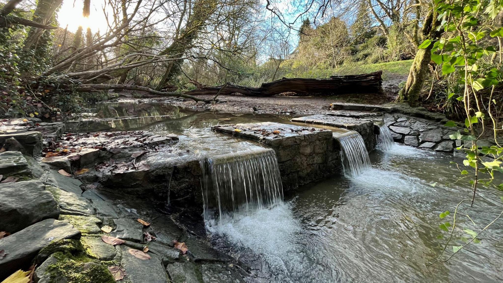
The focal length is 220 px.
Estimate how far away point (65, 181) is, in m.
2.223
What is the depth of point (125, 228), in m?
1.912
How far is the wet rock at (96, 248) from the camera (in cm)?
141.8
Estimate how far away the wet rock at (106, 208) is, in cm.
211.2
